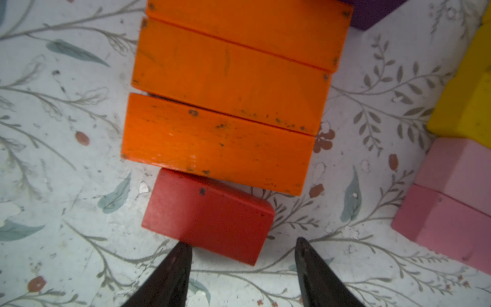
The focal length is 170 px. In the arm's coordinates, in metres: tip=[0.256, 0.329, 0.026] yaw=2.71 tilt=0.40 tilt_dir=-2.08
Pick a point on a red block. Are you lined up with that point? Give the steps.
Red block: pixel (208, 215)
Spot straight below the gripper: (244, 248)
Error right in the image ≈ -0.018 m
Error up in the image ≈ 0.022 m
Image right, in the arm's axes = (cos(yaw), sin(yaw)) = (cos(2.71), sin(2.71)) = (-0.908, 0.418)
Image up, in the arm's axes = (-sin(yaw), cos(yaw)) = (-0.418, -0.908)
Move = error right × image right + error up × image up = -0.018 × (-0.908, 0.418) + 0.022 × (-0.418, -0.908) = (0.007, -0.028) m
Goal = tip + move = (0.256, 0.329) + (0.007, -0.028) = (0.263, 0.301) m
Length of the move = √(0.007² + (-0.028)²) = 0.029 m
Lined up (within 0.02 m)? 0.029 ≥ 0.02, so no
